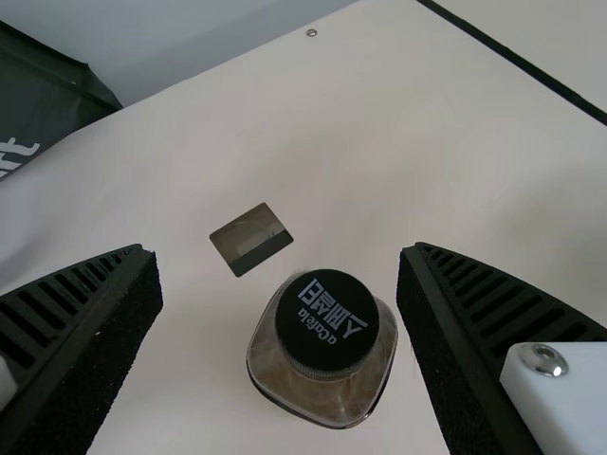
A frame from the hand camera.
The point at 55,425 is 230 mm above the tabletop.
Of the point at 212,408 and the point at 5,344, the point at 212,408 is lower.
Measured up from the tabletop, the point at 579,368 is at 238 mm.
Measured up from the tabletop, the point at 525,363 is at 237 mm.
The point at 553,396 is 240 mm above the tabletop.
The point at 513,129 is 0 mm above the tabletop.
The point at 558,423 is 242 mm above the tabletop.
